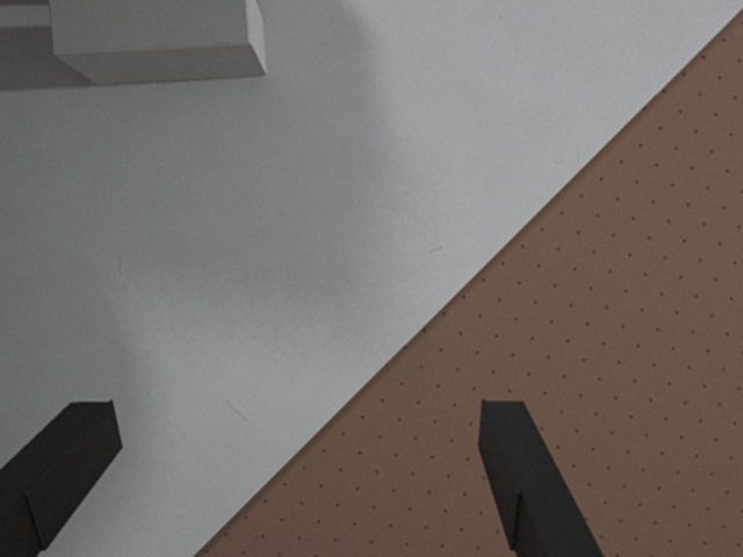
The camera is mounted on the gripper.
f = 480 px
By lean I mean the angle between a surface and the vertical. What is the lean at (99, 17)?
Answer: approx. 90 degrees
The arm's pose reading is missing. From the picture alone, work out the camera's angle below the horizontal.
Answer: approx. 87 degrees
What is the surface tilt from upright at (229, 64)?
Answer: approx. 0 degrees
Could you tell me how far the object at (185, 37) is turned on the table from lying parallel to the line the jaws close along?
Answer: approx. 3 degrees
